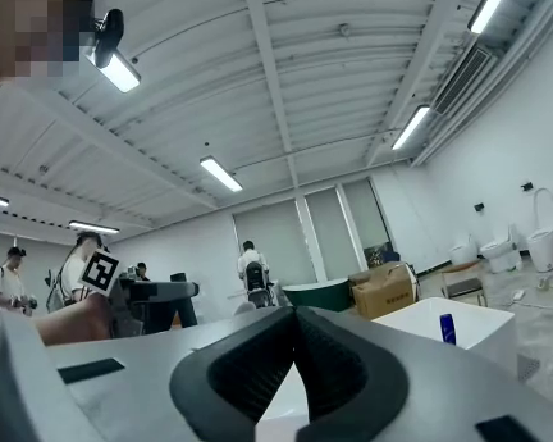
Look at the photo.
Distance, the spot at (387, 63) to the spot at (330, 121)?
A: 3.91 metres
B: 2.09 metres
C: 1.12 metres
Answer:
C: 1.12 metres
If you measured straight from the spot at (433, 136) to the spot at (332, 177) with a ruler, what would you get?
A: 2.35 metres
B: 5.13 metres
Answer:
A: 2.35 metres
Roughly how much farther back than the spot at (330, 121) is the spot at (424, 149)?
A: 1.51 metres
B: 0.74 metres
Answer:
B: 0.74 metres
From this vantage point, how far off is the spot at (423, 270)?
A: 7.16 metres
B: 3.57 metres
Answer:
B: 3.57 metres
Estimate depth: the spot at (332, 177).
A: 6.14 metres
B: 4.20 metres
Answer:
B: 4.20 metres
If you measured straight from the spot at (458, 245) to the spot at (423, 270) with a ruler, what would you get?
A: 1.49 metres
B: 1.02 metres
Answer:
B: 1.02 metres
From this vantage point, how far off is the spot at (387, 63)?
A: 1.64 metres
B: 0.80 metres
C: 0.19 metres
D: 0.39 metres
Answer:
A: 1.64 metres
